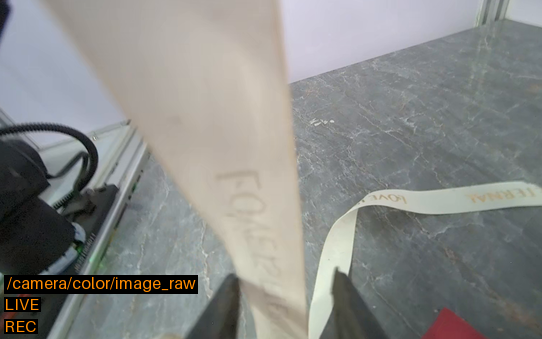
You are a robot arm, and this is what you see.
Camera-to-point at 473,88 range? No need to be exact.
31 centimetres.
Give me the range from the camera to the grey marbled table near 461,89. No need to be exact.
32 centimetres.
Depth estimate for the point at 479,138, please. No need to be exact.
25 centimetres.
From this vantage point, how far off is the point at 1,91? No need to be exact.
49 centimetres.
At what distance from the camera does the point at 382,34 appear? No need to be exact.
48 centimetres.
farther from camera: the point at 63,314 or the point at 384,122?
The point at 384,122.
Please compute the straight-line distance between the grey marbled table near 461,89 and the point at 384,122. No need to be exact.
12 centimetres.
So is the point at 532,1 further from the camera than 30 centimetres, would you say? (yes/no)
Yes.
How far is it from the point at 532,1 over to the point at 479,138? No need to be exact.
39 centimetres.
